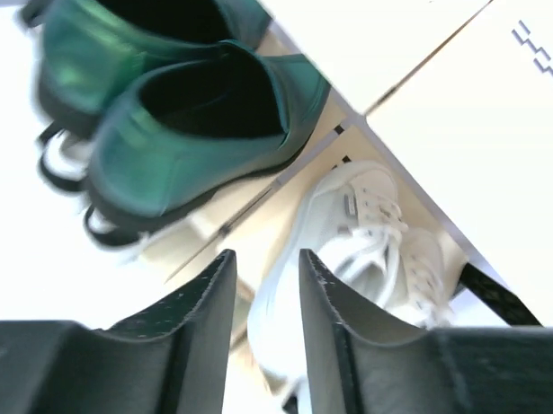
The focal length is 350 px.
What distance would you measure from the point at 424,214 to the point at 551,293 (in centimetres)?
29.9

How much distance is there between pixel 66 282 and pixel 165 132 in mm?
337

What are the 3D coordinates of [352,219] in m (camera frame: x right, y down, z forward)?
(0.062, 0.010, 0.289)

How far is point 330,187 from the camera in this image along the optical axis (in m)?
0.33

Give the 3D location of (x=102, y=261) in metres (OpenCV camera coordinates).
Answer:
(-0.227, 0.072, 0.458)

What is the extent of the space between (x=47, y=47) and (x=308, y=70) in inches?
9.15

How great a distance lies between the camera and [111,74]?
0.22 meters

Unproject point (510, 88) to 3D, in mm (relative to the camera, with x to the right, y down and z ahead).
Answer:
(129, -65, 193)

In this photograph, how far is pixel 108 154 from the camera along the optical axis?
0.21 m

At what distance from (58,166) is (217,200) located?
19.7cm

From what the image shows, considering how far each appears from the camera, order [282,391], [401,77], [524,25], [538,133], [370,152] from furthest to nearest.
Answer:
[370,152] → [282,391] → [524,25] → [538,133] → [401,77]

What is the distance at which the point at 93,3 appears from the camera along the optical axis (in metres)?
0.20

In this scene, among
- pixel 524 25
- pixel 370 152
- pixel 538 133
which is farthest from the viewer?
pixel 370 152

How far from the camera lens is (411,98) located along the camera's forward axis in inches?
5.61

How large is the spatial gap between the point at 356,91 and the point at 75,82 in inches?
7.29

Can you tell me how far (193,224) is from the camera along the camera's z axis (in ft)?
0.99

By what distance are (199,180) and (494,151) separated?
0.17 meters

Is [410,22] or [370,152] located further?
[370,152]

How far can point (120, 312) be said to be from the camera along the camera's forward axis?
1.462 feet

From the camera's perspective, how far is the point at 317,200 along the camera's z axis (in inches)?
12.78

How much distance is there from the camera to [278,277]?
0.27m

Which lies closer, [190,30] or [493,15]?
[493,15]

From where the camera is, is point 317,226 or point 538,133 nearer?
point 538,133
